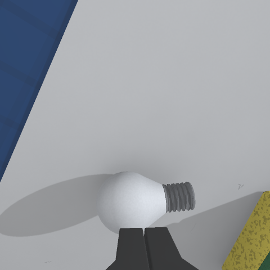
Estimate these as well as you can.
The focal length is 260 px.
> Tool tip moves 1in along its heading. Still short of the bulb seen at 139,201 afterwards?
A. No
B. Yes
A
